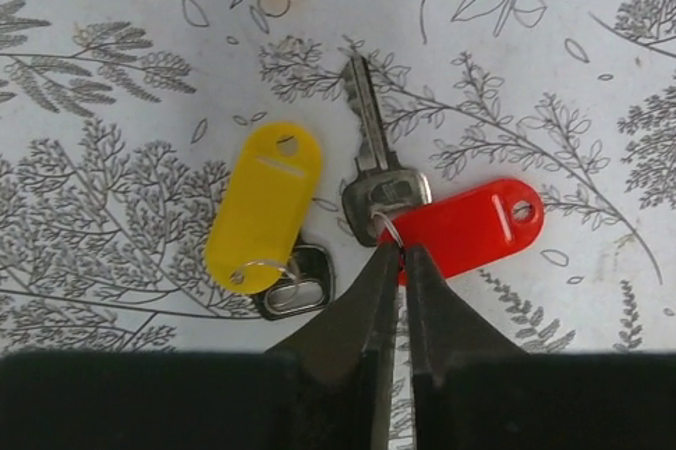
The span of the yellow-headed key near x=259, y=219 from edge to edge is 0.02 m.
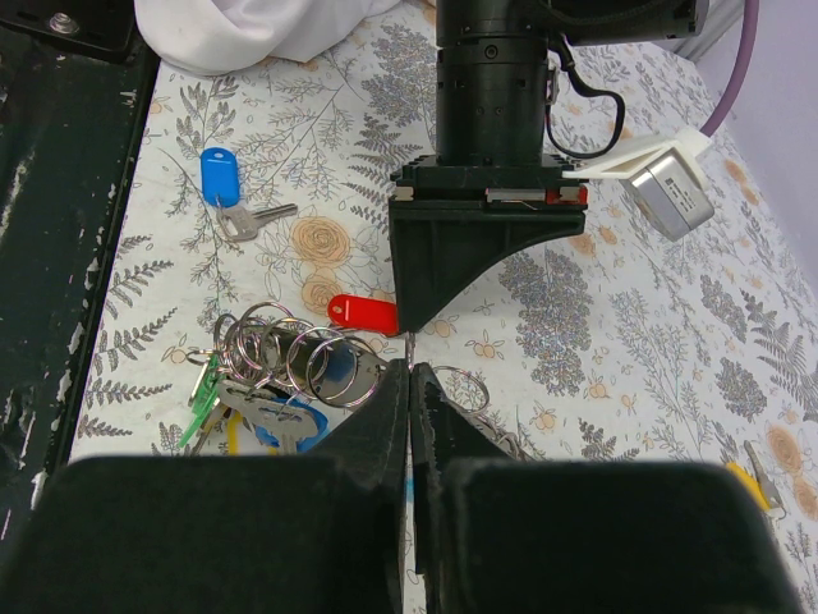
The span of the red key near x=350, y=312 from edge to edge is 0.02 m.
